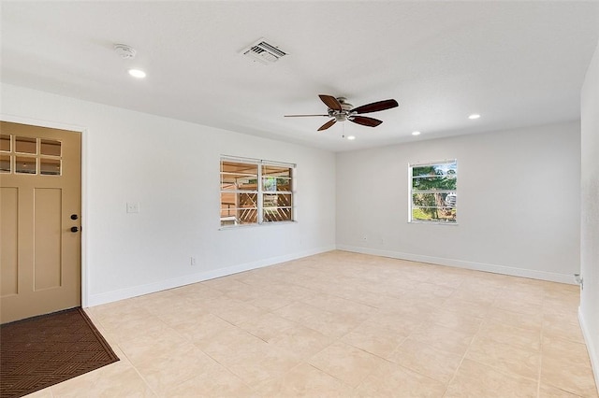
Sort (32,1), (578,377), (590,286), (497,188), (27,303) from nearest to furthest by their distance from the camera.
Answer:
(32,1) < (578,377) < (590,286) < (27,303) < (497,188)

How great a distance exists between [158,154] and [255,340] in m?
2.93

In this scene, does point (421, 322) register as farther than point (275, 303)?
No

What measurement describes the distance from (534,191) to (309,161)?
4163mm

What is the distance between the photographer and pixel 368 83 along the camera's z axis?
2910mm

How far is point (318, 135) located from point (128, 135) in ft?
9.85

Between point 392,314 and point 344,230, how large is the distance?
3933 millimetres

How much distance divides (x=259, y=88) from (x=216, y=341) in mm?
2564

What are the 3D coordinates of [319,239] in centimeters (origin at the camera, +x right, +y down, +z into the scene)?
(49, 98, 679)

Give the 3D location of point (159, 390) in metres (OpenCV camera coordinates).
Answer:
(-0.95, 1.30, 1.91)

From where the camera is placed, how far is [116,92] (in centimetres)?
318

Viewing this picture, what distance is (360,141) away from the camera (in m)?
5.78

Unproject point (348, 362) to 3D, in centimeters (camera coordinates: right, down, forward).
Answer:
(39, 129, 221)

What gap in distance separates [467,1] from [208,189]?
3992 millimetres

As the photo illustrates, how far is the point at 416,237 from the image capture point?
5.85 m

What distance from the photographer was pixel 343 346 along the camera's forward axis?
8.10ft

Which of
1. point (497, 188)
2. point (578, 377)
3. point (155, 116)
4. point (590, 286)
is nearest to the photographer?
point (578, 377)

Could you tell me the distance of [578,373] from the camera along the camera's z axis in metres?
2.07

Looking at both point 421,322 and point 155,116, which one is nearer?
point 421,322

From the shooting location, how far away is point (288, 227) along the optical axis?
5.99 metres

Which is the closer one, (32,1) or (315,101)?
(32,1)

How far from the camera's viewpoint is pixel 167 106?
3.65 meters

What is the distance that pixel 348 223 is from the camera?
6.96 m
